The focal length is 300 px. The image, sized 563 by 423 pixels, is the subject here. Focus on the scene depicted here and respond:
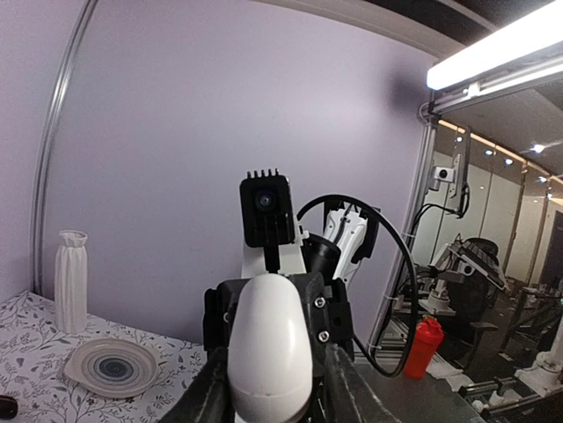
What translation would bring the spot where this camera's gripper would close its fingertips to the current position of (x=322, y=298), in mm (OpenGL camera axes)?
(26, -3, -82)

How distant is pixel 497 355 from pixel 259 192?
3.43 m

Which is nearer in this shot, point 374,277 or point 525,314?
point 374,277

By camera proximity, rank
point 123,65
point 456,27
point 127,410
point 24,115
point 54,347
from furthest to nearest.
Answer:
1. point 456,27
2. point 123,65
3. point 24,115
4. point 54,347
5. point 127,410

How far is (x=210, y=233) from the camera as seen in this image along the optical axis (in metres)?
0.72

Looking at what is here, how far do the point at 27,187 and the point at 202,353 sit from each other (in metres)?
0.64

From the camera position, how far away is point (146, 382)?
487 mm

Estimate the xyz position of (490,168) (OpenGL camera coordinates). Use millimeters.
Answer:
(3202, 584, -3741)

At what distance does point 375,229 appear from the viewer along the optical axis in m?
0.47

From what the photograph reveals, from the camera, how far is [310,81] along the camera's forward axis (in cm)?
71.1

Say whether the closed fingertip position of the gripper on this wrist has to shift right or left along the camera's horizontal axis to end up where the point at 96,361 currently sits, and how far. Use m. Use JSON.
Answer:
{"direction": "left", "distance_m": 0.378}

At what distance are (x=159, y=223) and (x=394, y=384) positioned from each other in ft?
2.42

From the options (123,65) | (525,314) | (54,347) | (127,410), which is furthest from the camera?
(525,314)

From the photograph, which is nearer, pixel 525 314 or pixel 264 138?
pixel 264 138

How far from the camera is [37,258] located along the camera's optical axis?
673 mm

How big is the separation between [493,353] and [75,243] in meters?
3.52

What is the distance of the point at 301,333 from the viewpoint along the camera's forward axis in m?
0.08

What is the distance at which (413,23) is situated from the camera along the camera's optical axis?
1959mm

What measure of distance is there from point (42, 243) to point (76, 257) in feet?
0.92

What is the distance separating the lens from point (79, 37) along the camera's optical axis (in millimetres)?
629

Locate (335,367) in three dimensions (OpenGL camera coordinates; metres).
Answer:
(0.017, -0.046, -0.077)

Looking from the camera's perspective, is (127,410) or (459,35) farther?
(459,35)

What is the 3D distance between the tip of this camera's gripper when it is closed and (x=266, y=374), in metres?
0.03

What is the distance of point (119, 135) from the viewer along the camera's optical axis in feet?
2.24

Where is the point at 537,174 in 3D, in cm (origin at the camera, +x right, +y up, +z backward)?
(415.6, 53.6, -356.6)

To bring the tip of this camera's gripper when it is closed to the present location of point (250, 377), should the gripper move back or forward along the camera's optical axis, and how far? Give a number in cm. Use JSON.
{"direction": "back", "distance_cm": 2.4}

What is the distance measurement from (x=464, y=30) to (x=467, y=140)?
2.05 metres
